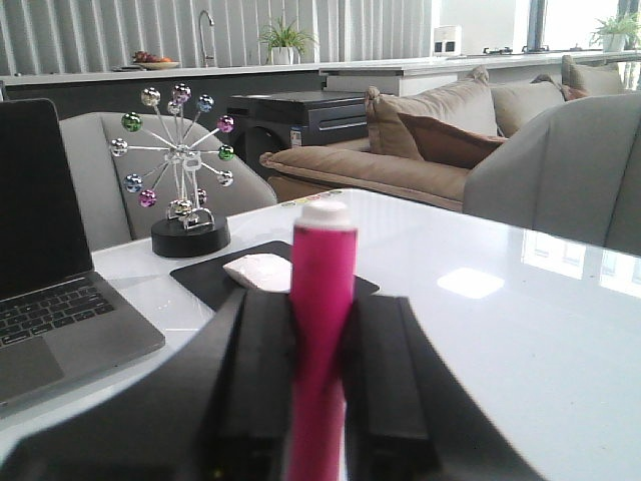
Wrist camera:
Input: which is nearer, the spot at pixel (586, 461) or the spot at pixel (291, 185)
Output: the spot at pixel (586, 461)
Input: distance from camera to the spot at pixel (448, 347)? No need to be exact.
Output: 43cm
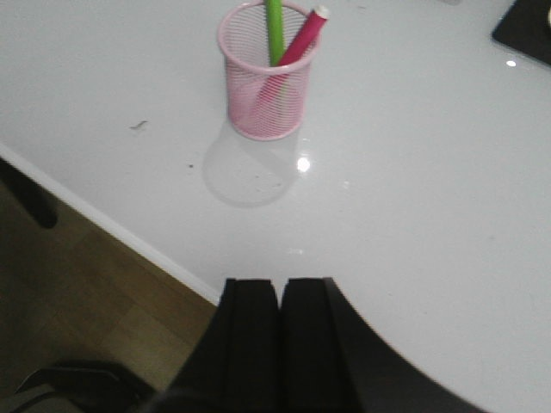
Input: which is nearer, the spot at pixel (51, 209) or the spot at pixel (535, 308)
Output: the spot at pixel (535, 308)
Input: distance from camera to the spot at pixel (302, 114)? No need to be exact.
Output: 44cm
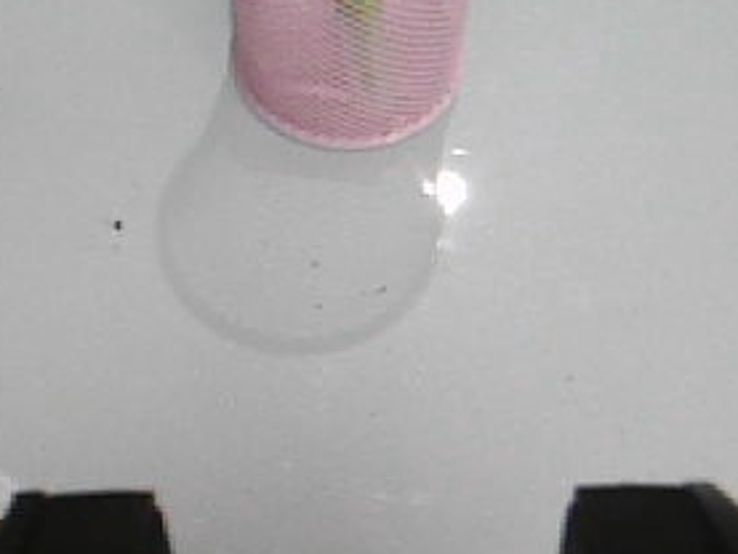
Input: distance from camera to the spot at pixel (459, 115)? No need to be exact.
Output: 45cm
